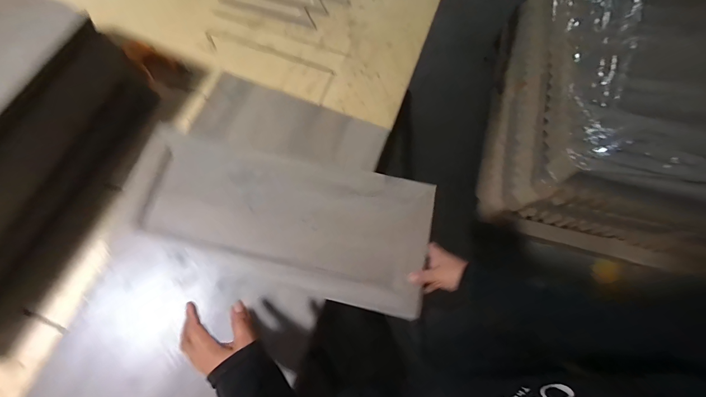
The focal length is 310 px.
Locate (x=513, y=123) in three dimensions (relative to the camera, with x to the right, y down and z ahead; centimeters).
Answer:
(64.4, -30.0, 126.1)

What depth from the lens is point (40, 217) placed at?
1.707ft

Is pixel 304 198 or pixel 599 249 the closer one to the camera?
pixel 304 198

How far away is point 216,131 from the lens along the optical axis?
23.87 inches

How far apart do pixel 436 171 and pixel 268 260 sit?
1149 mm

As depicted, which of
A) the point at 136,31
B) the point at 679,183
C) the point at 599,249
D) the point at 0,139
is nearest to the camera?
the point at 0,139

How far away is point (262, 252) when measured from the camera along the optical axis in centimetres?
53.5

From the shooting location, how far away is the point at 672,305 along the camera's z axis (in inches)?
52.82

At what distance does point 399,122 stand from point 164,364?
1.31 meters

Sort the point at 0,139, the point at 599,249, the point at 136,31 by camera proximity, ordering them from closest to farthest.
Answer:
1. the point at 0,139
2. the point at 136,31
3. the point at 599,249

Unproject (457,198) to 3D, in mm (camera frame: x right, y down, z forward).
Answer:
(501, -1, 1506)

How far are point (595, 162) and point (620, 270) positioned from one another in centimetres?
79.8

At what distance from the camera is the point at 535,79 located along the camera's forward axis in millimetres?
1172

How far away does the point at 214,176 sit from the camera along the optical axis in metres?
0.57

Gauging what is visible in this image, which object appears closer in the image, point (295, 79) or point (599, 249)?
point (295, 79)

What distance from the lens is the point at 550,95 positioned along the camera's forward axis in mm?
1042

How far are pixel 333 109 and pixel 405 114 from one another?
3.074ft

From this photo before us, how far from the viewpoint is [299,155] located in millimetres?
595

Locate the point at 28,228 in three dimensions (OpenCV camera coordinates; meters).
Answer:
(-0.526, 0.049, 0.508)

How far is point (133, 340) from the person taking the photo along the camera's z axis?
50.0cm

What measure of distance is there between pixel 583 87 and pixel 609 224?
498mm

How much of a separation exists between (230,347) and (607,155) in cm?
101.6

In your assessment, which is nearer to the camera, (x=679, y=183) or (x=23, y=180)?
(x=23, y=180)
